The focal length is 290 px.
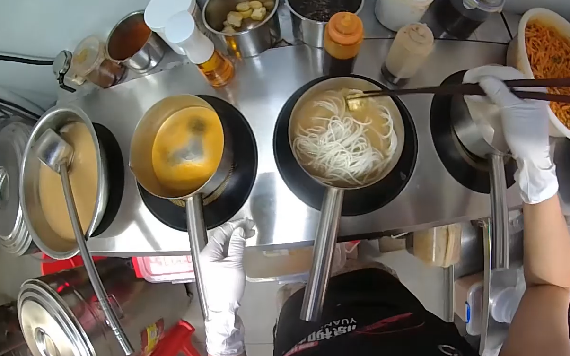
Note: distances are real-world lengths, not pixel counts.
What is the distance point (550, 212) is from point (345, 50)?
0.409 metres

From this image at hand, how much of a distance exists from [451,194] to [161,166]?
3.778 feet

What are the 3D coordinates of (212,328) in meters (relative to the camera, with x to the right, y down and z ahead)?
(-0.101, 0.200, 0.344)

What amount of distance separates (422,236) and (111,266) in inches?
52.50

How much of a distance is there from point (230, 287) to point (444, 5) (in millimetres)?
753

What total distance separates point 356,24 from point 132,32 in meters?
0.528

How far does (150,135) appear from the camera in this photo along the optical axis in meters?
0.578

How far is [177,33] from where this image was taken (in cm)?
38.9

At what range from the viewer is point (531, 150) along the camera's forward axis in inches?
8.55

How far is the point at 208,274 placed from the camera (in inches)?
13.62

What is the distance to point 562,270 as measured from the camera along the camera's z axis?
236 mm

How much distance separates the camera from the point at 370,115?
539mm

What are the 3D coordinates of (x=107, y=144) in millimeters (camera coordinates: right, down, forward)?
(-431, -78, 604)

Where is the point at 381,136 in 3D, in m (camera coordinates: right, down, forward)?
(0.185, -0.080, 0.534)

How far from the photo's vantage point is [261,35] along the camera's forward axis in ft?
1.854

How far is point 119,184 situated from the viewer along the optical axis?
59.3 cm

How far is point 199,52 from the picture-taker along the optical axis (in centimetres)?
45.7

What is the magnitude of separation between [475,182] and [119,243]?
2.707 metres
